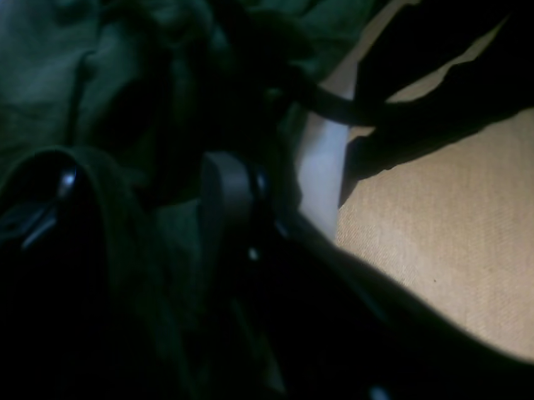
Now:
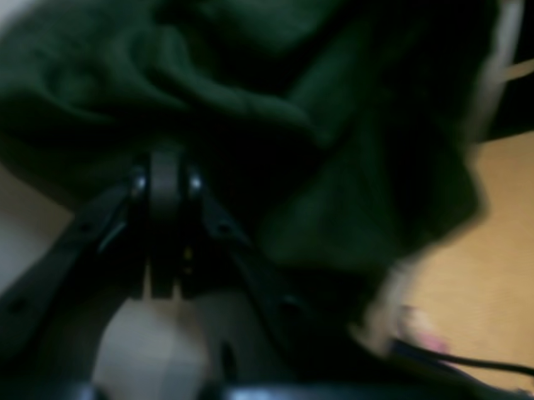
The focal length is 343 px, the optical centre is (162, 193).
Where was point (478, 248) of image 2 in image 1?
[452, 256]
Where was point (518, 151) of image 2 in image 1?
[458, 150]
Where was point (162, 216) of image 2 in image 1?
moved
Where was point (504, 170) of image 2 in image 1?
[451, 172]
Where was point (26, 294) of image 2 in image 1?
on the gripper
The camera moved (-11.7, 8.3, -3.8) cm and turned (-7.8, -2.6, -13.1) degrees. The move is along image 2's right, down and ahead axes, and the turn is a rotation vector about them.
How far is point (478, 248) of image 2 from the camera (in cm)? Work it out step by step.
In image 1: (452, 256)
Lens distortion: too large to triangulate
Estimated depth ≈ 109.0 cm
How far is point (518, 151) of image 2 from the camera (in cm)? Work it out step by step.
In image 1: (458, 150)
Lens distortion: too large to triangulate
Estimated depth ≈ 114.5 cm
